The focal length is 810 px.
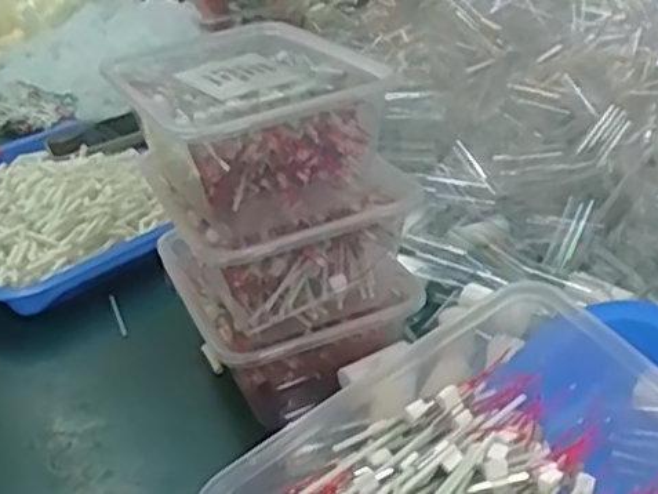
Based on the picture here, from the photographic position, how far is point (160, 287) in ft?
1.93

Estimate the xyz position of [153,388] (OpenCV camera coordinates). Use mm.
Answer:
(-108, 87, 496)

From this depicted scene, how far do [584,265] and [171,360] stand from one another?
269 millimetres

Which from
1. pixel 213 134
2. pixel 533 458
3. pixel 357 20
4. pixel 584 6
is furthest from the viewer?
pixel 357 20

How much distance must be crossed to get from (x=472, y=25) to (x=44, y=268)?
0.45m

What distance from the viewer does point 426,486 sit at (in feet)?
0.97

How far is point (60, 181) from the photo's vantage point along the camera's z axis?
0.69 m

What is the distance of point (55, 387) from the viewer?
510mm

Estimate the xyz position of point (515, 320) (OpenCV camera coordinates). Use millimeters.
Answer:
(106, 42, 461)

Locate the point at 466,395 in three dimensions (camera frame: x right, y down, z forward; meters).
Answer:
(0.055, 0.059, 0.322)

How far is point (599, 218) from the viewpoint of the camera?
520 mm

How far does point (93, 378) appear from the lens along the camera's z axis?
1.690 ft

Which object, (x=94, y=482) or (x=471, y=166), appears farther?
(x=471, y=166)

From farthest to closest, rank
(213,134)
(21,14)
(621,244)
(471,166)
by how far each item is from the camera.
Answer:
(21,14), (471,166), (621,244), (213,134)

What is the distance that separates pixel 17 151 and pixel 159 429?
0.51 metres

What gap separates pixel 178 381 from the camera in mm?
495

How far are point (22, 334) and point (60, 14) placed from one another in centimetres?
89.1

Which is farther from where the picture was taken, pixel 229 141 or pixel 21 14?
pixel 21 14

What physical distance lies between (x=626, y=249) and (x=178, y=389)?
0.29 metres

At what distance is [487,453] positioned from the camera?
0.30 m

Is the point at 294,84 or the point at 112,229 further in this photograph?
the point at 112,229

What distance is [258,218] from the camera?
41.8cm

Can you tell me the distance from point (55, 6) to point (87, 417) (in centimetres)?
99.6
